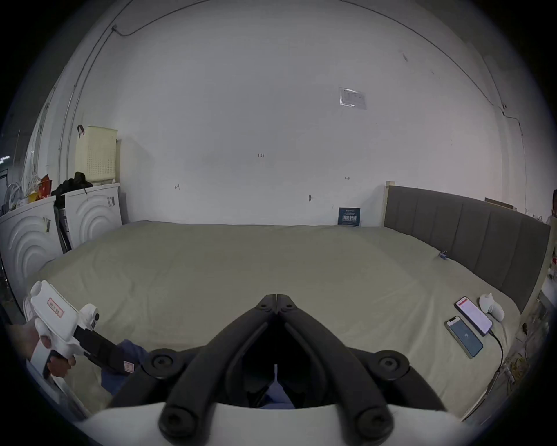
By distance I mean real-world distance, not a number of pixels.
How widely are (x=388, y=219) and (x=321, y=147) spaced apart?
0.684 metres

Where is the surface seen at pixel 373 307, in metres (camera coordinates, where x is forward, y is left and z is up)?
(0.331, -0.235, -0.208)

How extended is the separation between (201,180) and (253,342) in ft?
3.858

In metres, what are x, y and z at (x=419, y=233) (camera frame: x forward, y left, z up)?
(0.679, -0.760, -0.057)

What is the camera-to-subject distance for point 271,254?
0.634 metres

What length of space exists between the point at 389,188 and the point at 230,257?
1117 millimetres

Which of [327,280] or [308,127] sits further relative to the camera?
[308,127]

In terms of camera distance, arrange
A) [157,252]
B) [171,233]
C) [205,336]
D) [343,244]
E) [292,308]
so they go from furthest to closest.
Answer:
[171,233], [343,244], [157,252], [205,336], [292,308]

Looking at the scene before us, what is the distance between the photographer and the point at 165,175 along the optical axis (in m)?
1.029

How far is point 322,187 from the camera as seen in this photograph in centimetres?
108.4

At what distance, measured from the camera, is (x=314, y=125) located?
977mm

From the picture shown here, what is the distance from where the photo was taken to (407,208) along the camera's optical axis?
79.8cm

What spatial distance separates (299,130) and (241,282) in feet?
3.244

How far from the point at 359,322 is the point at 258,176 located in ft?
3.212

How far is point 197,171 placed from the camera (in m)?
1.035

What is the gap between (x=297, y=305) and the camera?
358 mm

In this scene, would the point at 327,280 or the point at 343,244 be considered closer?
the point at 327,280

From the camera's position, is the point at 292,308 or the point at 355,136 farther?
the point at 355,136

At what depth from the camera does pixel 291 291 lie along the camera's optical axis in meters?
0.411

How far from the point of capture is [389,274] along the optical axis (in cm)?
45.7

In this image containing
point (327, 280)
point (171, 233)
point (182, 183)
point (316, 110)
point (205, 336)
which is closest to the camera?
point (205, 336)

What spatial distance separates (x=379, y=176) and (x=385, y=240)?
584 mm

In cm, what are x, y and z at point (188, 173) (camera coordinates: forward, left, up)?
(103.5, 64.2, 35.6)
